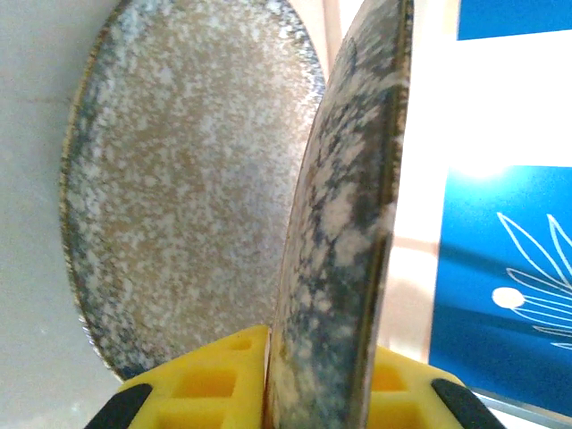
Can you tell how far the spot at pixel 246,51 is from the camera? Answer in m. 0.214 m.
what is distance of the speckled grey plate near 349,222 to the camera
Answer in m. 0.048 m.
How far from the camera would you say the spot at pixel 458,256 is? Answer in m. 0.447 m.
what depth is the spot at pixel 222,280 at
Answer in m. 0.227 m.
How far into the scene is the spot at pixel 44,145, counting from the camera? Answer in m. 0.132 m.
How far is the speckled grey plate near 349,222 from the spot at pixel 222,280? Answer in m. 0.190 m.
